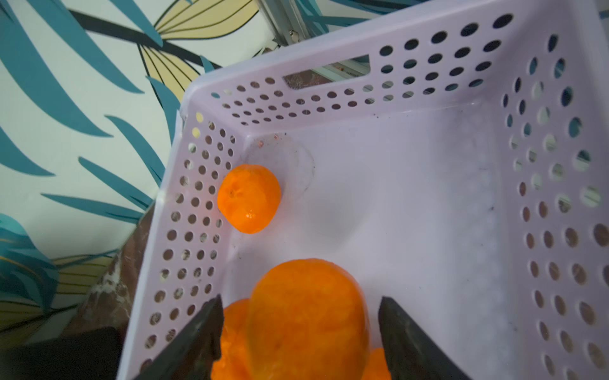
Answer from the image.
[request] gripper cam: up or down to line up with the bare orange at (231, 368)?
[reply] Camera frame says down.
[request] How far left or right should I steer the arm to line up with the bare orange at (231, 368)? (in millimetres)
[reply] That's 45 mm to the left.
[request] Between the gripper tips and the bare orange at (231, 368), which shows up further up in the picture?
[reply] The gripper tips are further up in the picture.
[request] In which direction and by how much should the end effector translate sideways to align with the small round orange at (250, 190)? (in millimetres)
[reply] About 44 mm to the left, I think.
